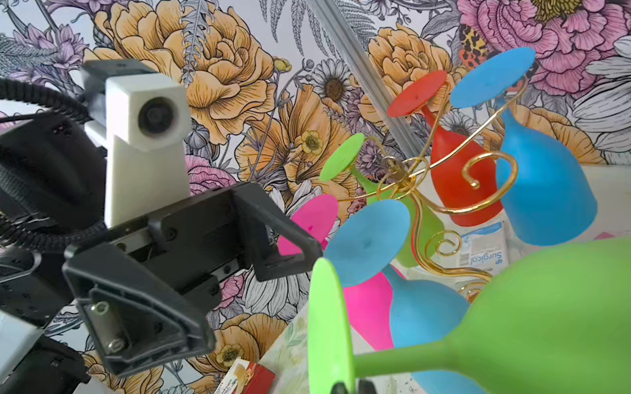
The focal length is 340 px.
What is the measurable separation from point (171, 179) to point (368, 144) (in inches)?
30.42

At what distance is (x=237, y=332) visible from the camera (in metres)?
0.84

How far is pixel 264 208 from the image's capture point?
0.23 m

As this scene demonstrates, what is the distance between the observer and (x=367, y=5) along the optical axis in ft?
2.50

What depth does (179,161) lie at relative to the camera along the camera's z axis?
227mm

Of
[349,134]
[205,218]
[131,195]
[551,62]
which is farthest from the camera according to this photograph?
[349,134]

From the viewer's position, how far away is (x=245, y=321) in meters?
0.84

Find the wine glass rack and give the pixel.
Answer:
[407, 182]

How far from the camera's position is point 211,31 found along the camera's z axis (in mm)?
759

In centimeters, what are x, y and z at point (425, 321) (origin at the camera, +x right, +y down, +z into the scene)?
(8.7, 9.2, 25.5)

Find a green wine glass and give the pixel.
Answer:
(610, 337)

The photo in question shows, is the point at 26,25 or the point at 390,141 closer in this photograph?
the point at 26,25

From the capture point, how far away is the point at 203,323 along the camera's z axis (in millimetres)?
152

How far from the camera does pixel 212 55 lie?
2.514ft

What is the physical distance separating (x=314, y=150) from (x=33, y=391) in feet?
2.14

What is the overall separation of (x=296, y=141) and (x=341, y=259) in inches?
25.55

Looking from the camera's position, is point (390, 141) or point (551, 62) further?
point (390, 141)

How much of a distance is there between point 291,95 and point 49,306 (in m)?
0.65

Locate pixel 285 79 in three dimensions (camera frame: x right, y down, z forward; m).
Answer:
(-0.067, -0.263, 0.833)
